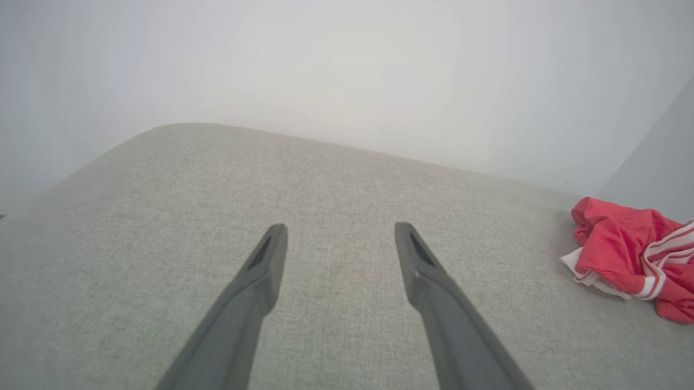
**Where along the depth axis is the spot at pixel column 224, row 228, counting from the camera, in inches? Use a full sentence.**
In camera coordinates, the spot at pixel column 224, row 228 has a depth of 10.1 inches.

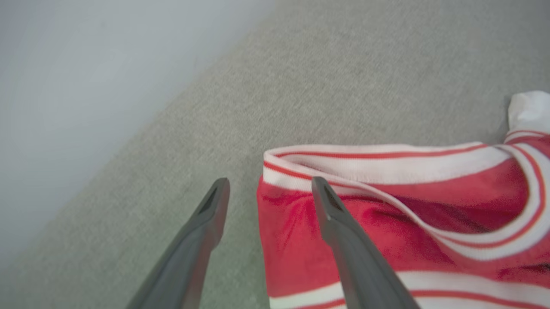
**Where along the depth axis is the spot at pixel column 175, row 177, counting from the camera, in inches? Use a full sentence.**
In camera coordinates, the spot at pixel column 175, row 177 has a depth of 6.9 inches.

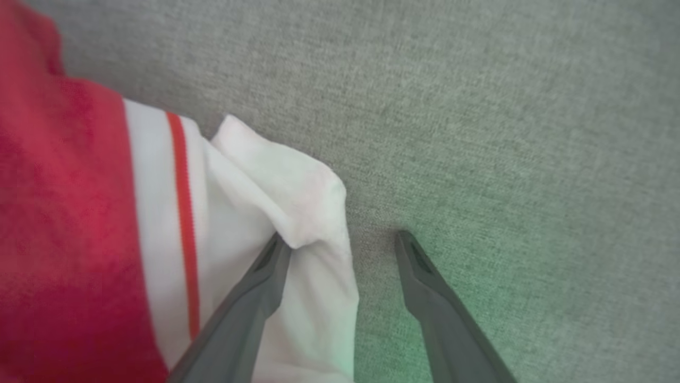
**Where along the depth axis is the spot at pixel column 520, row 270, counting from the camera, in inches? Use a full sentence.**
In camera coordinates, the spot at pixel column 520, row 270 has a depth of 4.0 inches.

